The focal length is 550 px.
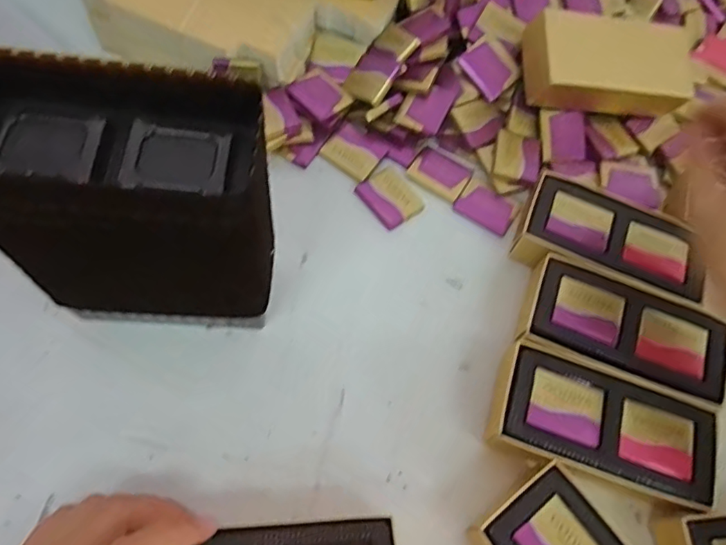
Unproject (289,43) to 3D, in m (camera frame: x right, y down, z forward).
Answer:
(-0.052, -0.161, 0.384)

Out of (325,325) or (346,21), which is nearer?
(325,325)

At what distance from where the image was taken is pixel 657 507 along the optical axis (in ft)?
0.98

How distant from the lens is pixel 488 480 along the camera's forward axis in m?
0.30

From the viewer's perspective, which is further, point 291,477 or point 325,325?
point 325,325

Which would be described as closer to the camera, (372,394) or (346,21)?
(372,394)

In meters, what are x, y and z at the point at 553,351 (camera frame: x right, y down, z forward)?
(0.107, 0.045, 0.307)

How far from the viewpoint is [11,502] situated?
0.900 feet

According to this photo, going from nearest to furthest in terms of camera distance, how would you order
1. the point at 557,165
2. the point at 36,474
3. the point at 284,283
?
the point at 36,474 → the point at 284,283 → the point at 557,165

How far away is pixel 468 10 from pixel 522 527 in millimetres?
346

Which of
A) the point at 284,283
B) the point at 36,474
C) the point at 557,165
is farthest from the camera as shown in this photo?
the point at 557,165

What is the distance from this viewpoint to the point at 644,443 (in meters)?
0.29

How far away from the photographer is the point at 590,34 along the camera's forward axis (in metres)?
0.36

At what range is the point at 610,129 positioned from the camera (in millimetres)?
400

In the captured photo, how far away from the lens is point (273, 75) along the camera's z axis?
379mm

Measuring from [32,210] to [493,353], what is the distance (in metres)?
0.25

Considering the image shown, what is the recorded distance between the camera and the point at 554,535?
0.865ft

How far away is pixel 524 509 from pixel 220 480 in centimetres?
15.6

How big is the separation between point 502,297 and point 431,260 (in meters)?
0.05

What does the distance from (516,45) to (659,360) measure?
9.46 inches

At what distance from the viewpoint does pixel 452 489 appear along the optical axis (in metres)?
0.29

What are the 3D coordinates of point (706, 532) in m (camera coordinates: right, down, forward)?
(0.170, 0.129, 0.269)
